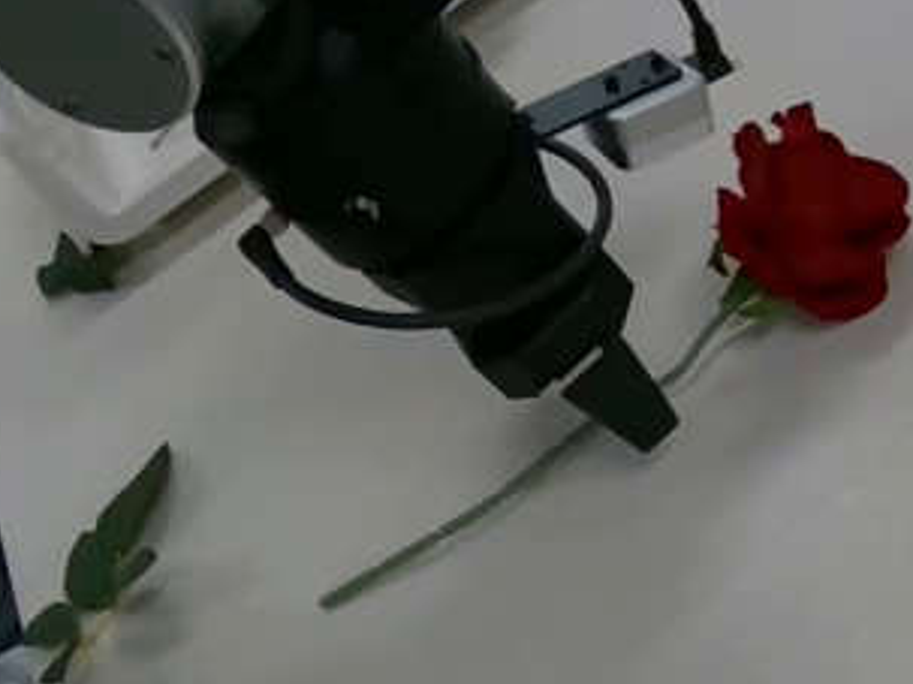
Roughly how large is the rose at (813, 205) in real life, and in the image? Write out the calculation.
Actual size ≈ 7.2 cm
Edges: (782, 301), (837, 135)
Size in pixels = √((837 − 782)² + (301 − 135)²) = 175 px
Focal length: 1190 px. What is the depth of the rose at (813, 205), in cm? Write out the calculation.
Distance from the camera = focal length × actual size ÷ size in pixels = 1190 × 7.2 ÷ 175 = 49.0 cm
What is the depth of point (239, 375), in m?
0.66
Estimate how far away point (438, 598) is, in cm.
50.8
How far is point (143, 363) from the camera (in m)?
0.70
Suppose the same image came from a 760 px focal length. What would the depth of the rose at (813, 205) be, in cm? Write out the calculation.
Distance from the camera = focal length × actual size ÷ size in pixels = 760 × 7.2 ÷ 175 = 31.3 cm
